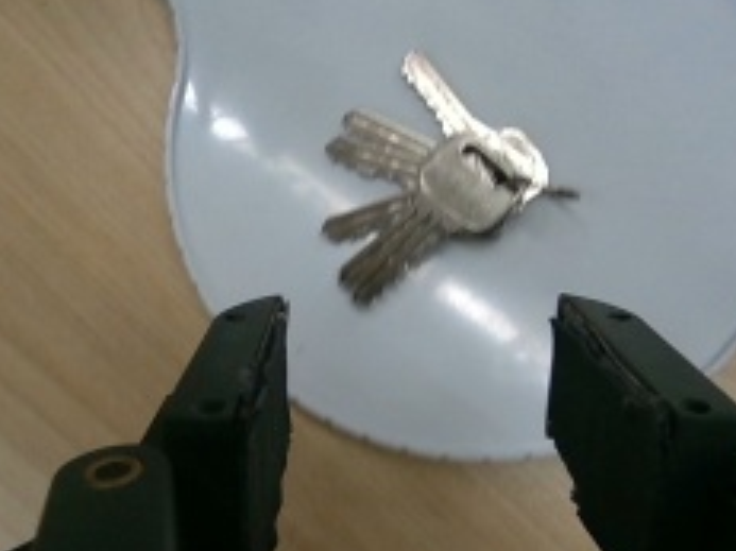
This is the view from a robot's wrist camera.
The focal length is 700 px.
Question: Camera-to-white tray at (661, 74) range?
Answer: 19.1 cm

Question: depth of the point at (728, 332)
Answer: 17.3 cm

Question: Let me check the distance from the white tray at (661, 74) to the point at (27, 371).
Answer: 19.3 cm

